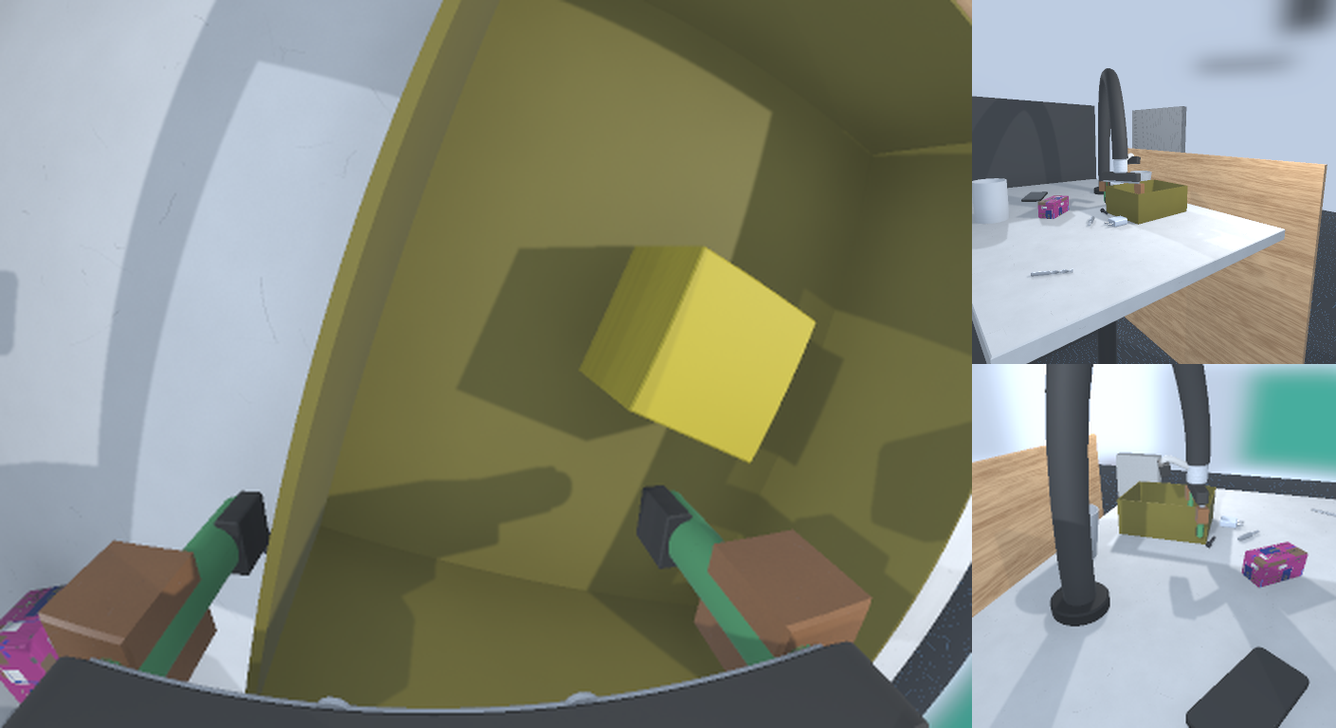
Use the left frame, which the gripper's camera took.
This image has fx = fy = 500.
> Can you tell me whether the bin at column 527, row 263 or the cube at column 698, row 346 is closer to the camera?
cube
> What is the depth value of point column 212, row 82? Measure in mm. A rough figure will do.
123
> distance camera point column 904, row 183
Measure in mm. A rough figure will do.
130
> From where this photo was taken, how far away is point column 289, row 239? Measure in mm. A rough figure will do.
137
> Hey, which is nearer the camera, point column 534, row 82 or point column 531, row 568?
point column 534, row 82
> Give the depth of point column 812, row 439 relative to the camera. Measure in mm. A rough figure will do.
155
